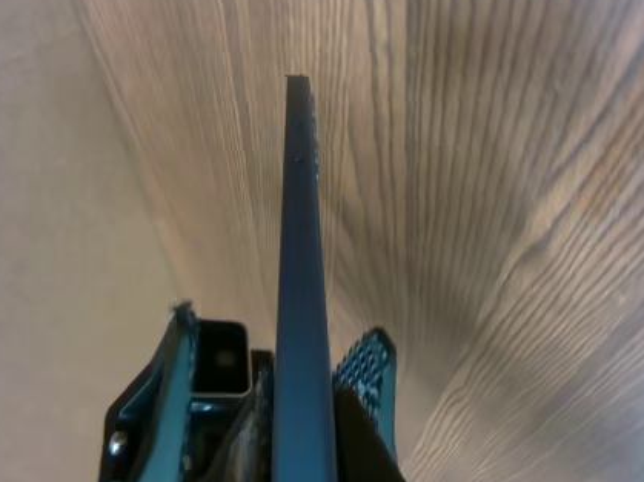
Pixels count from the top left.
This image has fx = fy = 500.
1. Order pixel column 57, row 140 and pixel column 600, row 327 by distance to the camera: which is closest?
Pixel column 600, row 327.
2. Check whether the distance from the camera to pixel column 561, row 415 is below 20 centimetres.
No.
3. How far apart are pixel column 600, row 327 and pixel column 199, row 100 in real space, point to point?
Approximately 32.1 centimetres.
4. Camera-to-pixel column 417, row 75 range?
Approximately 26.0 centimetres.
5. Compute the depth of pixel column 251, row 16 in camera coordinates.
Approximately 29.7 centimetres.
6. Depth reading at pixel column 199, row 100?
Approximately 38.4 centimetres.
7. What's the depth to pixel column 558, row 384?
Approximately 36.2 centimetres.
